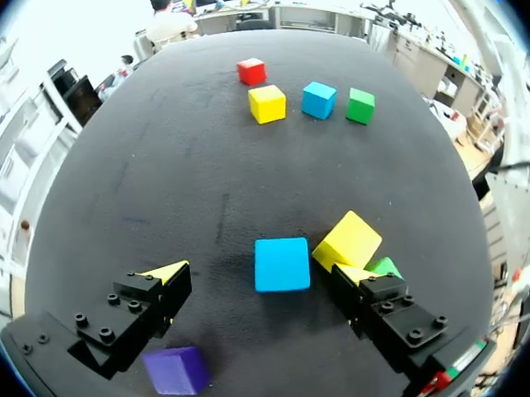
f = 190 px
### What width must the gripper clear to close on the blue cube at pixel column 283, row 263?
It measures about 0.030 m.

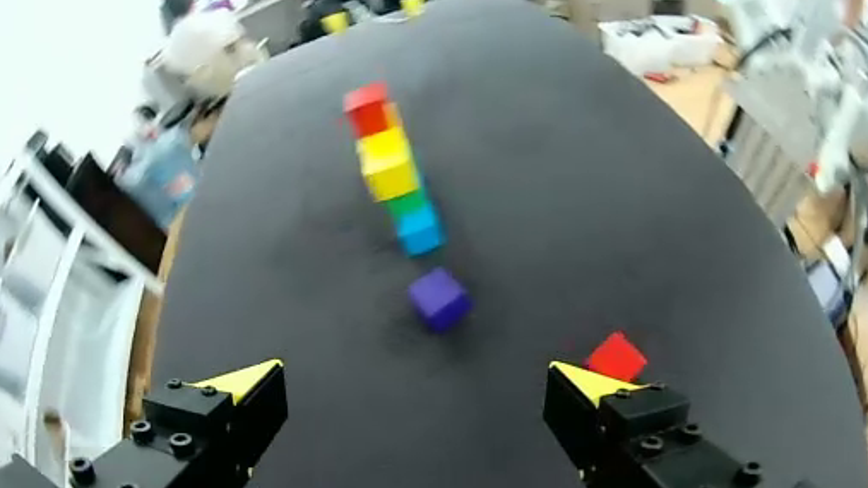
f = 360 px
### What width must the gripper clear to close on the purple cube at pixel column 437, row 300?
It measures about 0.042 m.

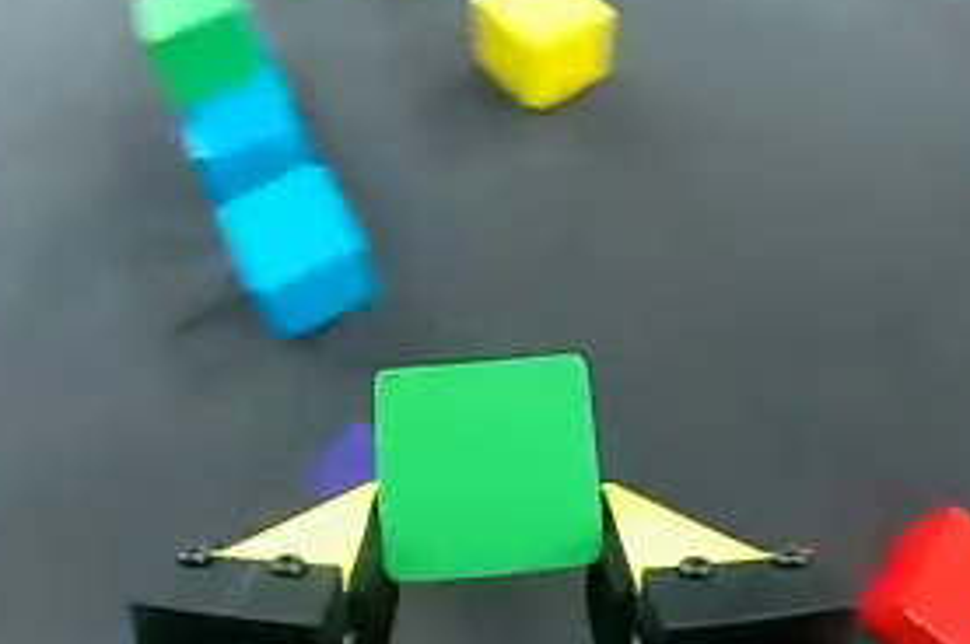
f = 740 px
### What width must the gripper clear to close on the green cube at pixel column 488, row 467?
It measures about 0.031 m.

